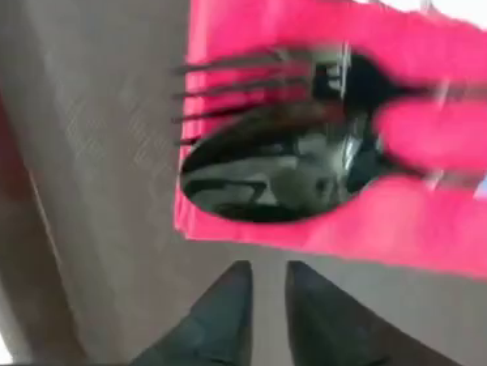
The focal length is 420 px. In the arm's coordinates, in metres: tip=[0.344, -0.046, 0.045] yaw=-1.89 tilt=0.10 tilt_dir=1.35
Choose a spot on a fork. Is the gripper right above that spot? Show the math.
Fork: pixel (367, 81)
Going straight down, the gripper lands at: (276, 238)
Error right in the image ≈ 0.024 m
Error up in the image ≈ 0.049 m
Image right, in the arm's axes = (cos(yaw), sin(yaw)) = (cos(-1.89), sin(-1.89)) = (-0.314, -0.949)
Image up, in the arm's axes = (-sin(yaw), cos(yaw)) = (0.949, -0.314)
Move = error right * image right + error up * image up = 0.024 * (-0.314, -0.949) + 0.049 * (0.949, -0.314) = (0.039, -0.038) m
Target = tip + move = (0.344, -0.046) + (0.039, -0.038) = (0.383, -0.084) m
Length of the move = sqrt(0.039^2 + (-0.038)^2) = 0.054 m
Lined up (within 0.02 m)? 0.054 >= 0.02, so no
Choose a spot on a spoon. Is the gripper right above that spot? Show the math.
Spoon: pixel (264, 179)
Going straight down, the gripper lands at: (276, 238)
Error right in the image ≈ -0.004 m
Error up in the image ≈ 0.023 m
Image right, in the arm's axes = (cos(yaw), sin(yaw)) = (cos(-1.89), sin(-1.89)) = (-0.314, -0.949)
Image up, in the arm's axes = (-sin(yaw), cos(yaw)) = (0.949, -0.314)
Move = error right * image right + error up * image up = -0.004 * (-0.314, -0.949) + 0.023 * (0.949, -0.314) = (0.023, -0.003) m
Target = tip + move = (0.344, -0.046) + (0.023, -0.003) = (0.367, -0.049) m
Length of the move = sqrt(0.023^2 + (-0.003)^2) = 0.023 m
Lined up (within 0.02 m)? 0.023 >= 0.02, so no
